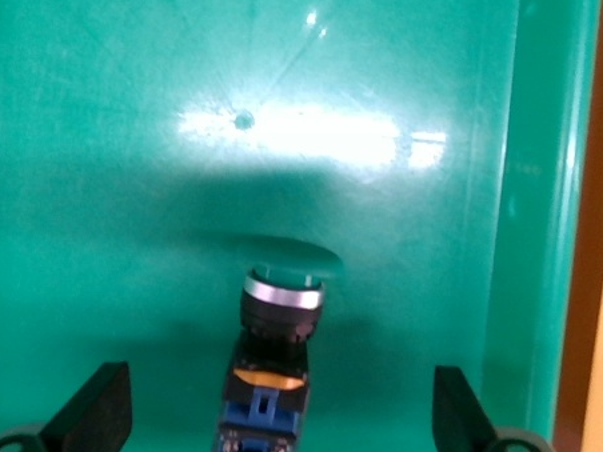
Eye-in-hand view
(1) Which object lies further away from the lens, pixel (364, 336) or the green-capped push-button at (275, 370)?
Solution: pixel (364, 336)
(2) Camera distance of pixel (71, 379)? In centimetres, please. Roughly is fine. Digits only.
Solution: 21
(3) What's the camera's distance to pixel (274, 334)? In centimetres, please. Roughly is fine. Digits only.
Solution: 18
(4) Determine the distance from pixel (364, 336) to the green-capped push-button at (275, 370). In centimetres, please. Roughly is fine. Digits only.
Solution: 5
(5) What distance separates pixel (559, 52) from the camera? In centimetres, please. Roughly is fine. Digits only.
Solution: 18
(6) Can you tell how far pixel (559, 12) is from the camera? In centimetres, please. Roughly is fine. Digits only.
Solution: 18
